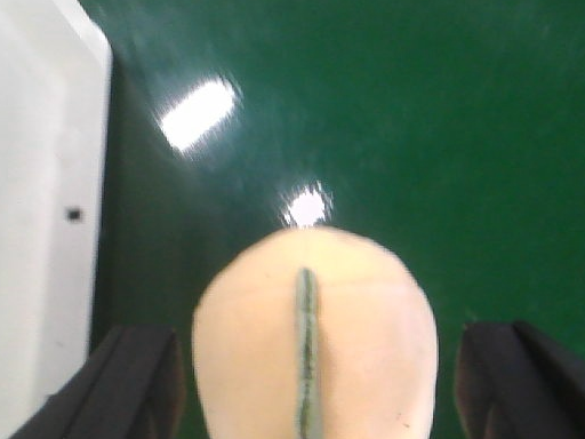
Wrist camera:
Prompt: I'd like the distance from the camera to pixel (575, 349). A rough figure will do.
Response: 207 mm.

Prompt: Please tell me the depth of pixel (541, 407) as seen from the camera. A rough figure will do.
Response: 86 mm.

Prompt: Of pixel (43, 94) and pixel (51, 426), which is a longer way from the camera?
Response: Pixel (43, 94).

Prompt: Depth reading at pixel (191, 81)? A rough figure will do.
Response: 273 mm.

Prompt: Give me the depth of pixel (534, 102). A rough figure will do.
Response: 247 mm.

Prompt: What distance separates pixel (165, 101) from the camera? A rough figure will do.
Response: 271 mm.

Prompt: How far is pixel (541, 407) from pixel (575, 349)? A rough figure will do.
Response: 139 mm.

